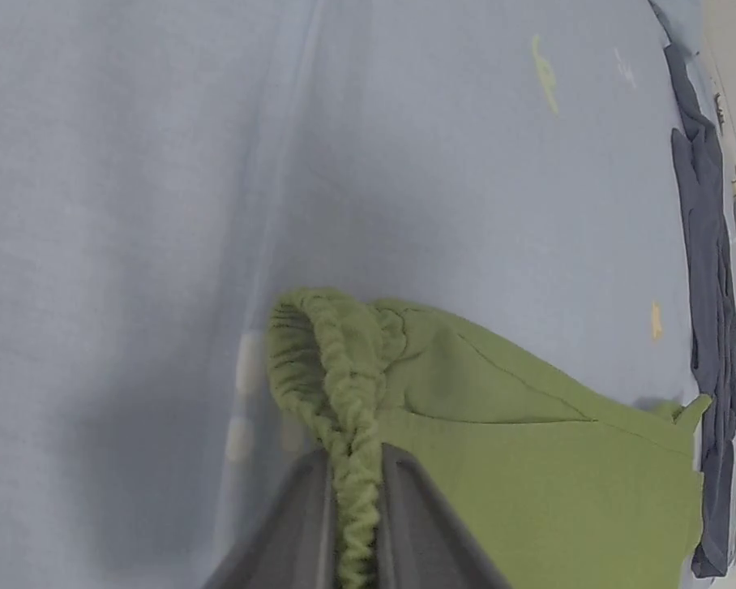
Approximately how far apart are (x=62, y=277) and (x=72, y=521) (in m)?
0.056

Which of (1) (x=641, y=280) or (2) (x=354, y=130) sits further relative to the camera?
(1) (x=641, y=280)

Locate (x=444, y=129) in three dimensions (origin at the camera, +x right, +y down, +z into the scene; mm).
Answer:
(31, -65, 158)

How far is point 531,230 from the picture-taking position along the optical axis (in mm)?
192

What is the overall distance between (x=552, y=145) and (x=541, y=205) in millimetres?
44

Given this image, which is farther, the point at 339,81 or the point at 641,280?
the point at 641,280

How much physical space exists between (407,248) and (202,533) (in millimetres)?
105

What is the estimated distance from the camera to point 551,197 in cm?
20.7

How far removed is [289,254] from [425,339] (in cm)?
5.4

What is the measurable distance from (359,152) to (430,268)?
0.047m

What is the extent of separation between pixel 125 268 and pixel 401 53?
12.6 centimetres

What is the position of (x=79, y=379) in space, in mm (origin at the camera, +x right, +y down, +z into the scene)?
(-64, 20, 81)

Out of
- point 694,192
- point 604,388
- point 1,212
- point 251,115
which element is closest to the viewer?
point 1,212

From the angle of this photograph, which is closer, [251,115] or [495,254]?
[251,115]

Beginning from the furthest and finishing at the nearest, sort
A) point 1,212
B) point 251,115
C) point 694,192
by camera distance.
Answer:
point 694,192 > point 251,115 > point 1,212

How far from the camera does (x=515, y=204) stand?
18.5 centimetres

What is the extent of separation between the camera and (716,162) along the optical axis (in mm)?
486

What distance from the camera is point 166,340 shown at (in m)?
0.094

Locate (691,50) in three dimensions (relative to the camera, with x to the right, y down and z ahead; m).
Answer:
(0.590, -0.418, 0.564)

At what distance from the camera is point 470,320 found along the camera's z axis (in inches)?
6.24

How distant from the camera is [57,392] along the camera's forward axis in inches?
3.09

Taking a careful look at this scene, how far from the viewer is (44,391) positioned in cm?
7.7

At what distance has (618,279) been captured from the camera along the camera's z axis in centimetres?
25.8
